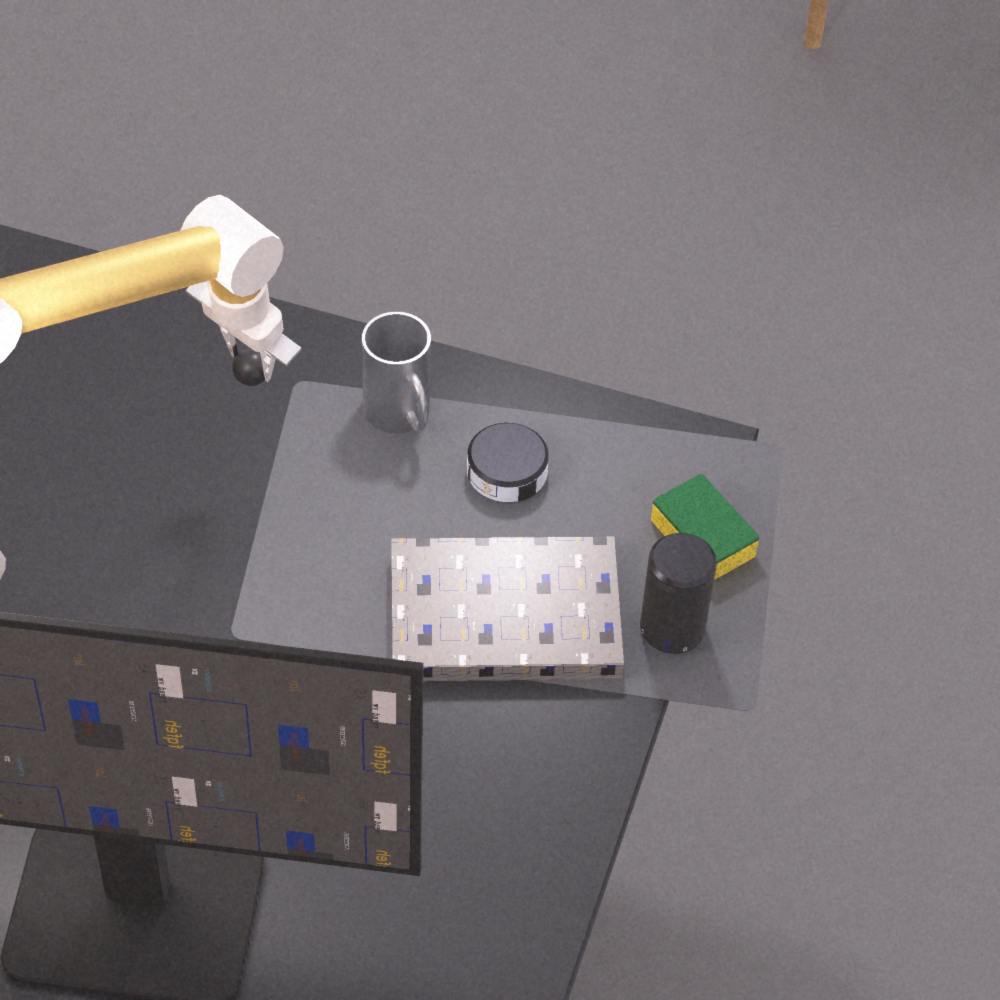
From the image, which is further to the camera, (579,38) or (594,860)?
(579,38)

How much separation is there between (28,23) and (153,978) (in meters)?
2.151

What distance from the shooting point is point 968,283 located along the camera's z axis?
12.288ft

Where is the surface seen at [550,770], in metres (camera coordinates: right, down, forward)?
(0.049, 0.261, 2.438)

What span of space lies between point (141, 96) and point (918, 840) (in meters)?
1.691

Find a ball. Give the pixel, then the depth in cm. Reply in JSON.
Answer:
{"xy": [248, 367], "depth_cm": 251.9}

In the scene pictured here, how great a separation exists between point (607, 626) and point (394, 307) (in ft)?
4.166

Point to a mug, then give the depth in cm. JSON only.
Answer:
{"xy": [396, 372], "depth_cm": 260.0}

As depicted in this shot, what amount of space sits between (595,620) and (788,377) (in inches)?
47.06

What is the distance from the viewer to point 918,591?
3.406 metres

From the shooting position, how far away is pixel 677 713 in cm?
327.7

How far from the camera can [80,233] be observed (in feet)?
12.308

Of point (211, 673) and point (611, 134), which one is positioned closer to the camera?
point (211, 673)

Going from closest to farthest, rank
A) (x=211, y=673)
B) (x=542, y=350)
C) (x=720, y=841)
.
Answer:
(x=211, y=673) → (x=720, y=841) → (x=542, y=350)

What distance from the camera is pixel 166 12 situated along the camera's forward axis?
4044mm

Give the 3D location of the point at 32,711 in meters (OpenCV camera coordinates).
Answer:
(-0.381, 0.173, 2.059)

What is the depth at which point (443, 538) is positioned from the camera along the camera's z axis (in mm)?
2567

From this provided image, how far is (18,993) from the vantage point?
7.482ft

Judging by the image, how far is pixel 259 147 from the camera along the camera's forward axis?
3.870 m
